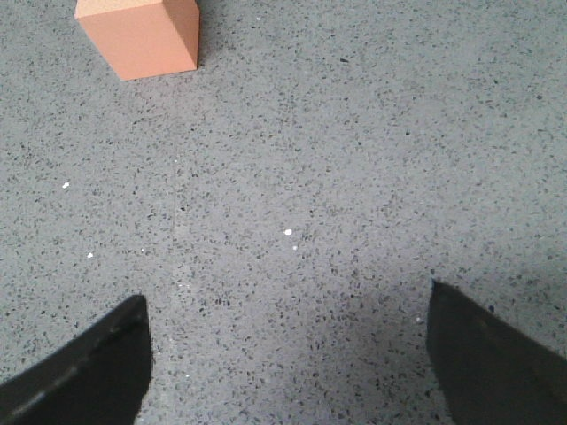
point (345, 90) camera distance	30.0 cm
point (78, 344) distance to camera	8.8 cm
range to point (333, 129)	28.8 cm
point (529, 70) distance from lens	28.4 cm
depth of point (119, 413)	9.4 cm
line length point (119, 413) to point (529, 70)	30.2 cm
